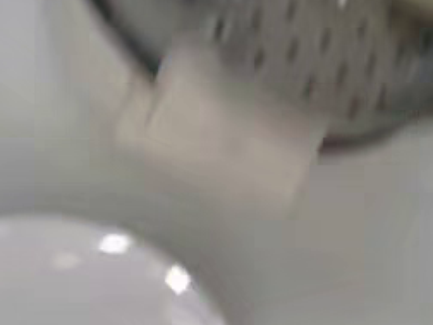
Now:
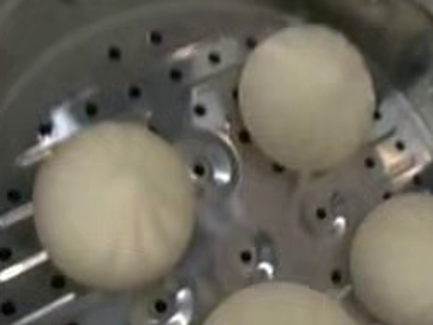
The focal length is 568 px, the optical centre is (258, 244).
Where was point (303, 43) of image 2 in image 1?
out of view
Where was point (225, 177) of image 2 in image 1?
out of view
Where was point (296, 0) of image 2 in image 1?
out of view
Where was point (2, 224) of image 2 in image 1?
out of view
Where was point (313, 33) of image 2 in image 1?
out of view
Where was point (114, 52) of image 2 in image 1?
out of view
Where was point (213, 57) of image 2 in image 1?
out of view
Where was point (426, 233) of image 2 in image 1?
out of view
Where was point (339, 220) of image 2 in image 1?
out of view
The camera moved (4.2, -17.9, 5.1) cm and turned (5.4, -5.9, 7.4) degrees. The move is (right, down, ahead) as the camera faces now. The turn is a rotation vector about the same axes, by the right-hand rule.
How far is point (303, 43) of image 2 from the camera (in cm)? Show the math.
Match in image 1: out of view, so can't triangulate
Depth by eye ≈ 28.3 cm
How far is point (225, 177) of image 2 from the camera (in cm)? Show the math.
Match in image 1: out of view, so can't triangulate
Depth by eye ≈ 30.1 cm
